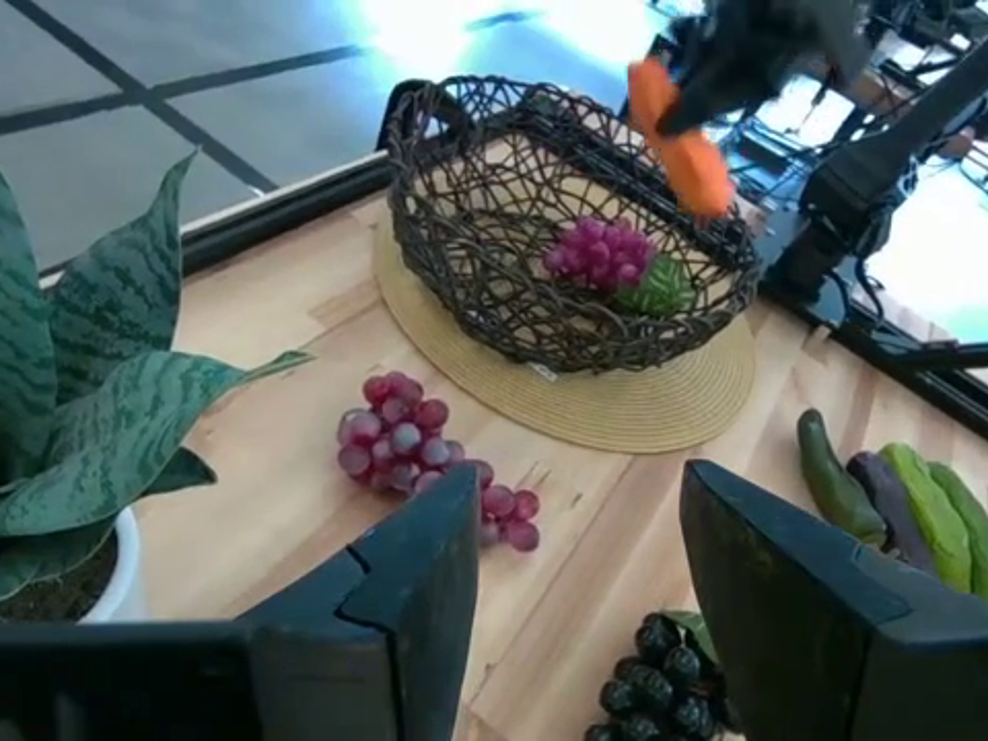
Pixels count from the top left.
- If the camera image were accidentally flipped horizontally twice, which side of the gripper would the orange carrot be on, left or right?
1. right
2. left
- 1
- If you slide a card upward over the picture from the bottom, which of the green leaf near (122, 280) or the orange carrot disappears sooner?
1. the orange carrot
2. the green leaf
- 2
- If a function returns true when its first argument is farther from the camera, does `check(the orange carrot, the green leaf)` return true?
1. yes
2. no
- 1
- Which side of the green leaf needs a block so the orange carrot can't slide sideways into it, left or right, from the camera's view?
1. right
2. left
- 1
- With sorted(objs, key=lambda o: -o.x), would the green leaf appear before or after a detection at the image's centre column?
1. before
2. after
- 2
